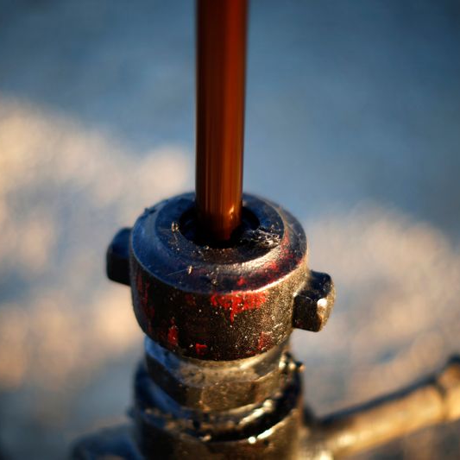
The width of the protruding lug at (314, 302) is 2.7 cm.
The span of the protruding lug at (314, 302) along its longest direction is 4.3 cm.
